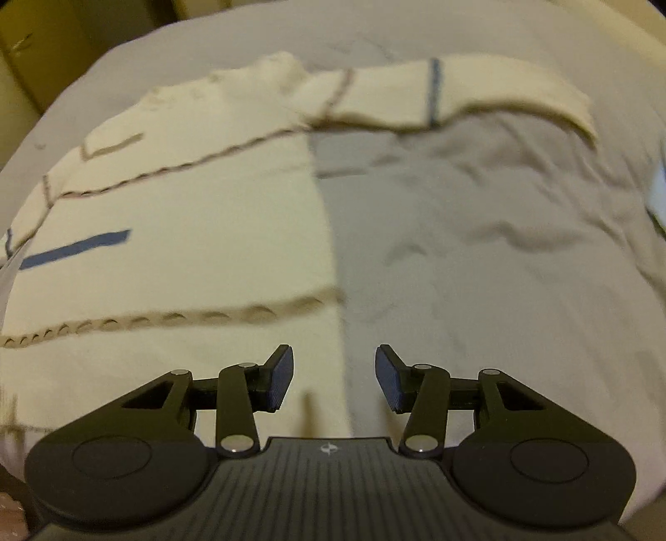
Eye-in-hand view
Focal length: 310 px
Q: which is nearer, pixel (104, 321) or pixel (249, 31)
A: pixel (104, 321)
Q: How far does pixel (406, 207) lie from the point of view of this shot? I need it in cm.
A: 30.5 cm
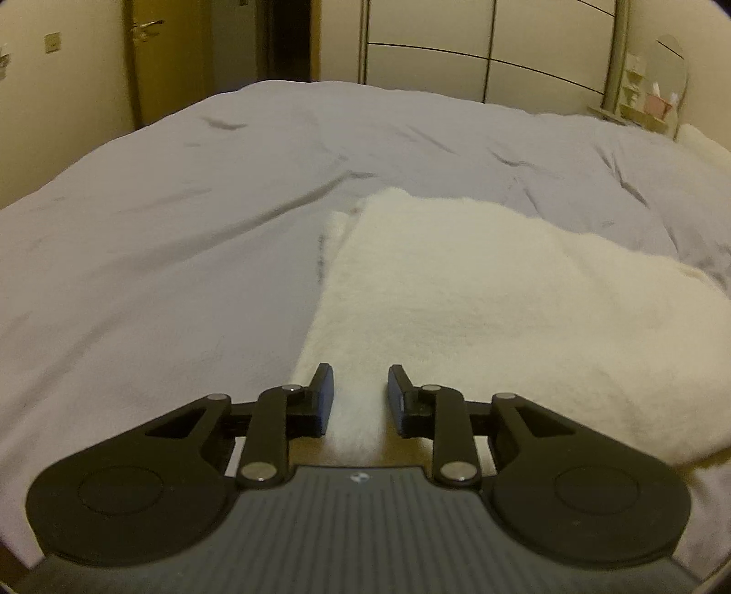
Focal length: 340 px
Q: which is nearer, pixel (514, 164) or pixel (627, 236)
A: pixel (627, 236)
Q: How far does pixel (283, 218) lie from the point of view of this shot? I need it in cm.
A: 33.2 cm
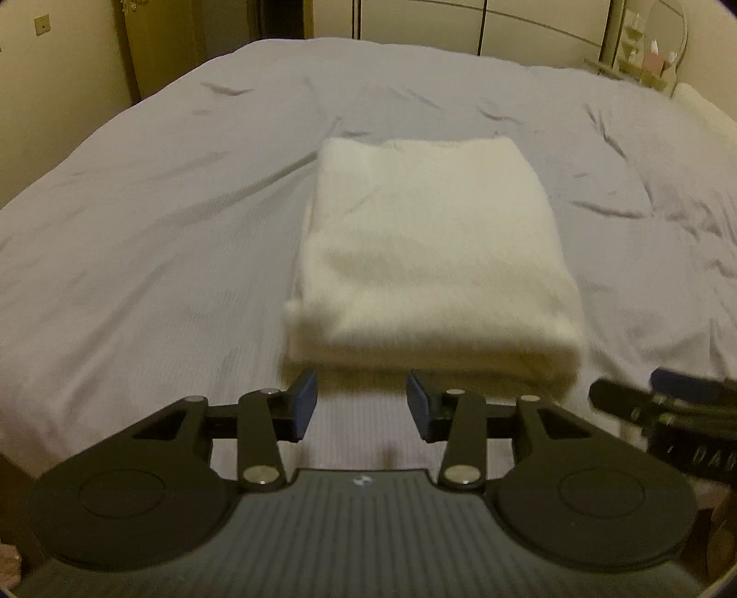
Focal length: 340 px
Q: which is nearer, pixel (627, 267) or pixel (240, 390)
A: pixel (240, 390)
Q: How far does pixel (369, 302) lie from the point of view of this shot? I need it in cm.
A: 20.6 cm
